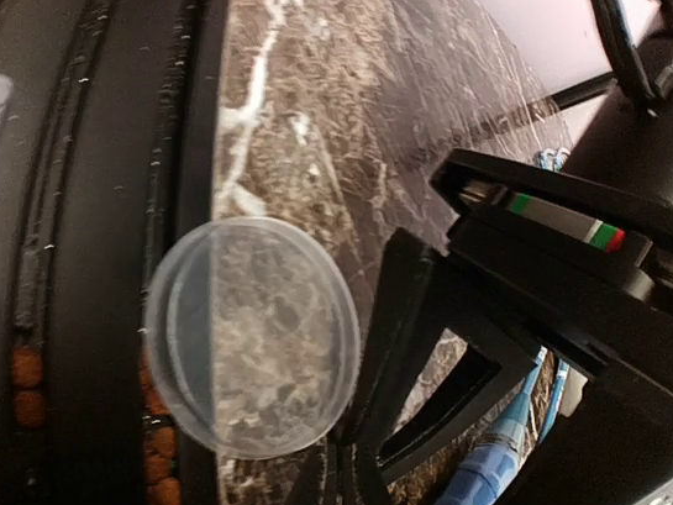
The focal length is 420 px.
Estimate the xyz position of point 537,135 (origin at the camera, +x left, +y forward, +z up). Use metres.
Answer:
(-0.236, 0.445, 0.137)

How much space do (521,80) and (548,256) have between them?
0.506 meters

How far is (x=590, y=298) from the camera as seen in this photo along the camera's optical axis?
60mm

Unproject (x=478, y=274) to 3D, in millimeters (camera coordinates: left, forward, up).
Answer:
(-32, 93, -5)

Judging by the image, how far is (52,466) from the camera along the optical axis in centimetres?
6.5

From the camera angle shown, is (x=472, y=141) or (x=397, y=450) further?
(x=472, y=141)

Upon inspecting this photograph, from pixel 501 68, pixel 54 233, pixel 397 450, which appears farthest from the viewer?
pixel 501 68

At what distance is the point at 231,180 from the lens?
117mm

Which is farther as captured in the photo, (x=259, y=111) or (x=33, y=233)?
(x=259, y=111)

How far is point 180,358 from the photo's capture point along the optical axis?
0.304 feet

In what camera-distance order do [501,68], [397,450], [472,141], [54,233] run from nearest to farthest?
[54,233] < [397,450] < [472,141] < [501,68]

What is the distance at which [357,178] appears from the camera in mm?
160

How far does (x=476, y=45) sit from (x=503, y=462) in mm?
360

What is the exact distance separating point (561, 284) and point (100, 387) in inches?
3.63

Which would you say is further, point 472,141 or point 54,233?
point 472,141

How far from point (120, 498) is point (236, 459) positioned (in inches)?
1.24

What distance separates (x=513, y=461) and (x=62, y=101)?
198mm

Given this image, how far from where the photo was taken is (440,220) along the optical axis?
20.1 centimetres

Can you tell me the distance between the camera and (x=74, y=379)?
0.073m

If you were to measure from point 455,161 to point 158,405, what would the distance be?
96mm

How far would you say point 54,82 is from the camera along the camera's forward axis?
0.081 metres

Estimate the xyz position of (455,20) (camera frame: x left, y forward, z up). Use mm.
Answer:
(-107, 332, 209)

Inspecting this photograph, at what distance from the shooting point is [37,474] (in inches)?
2.45
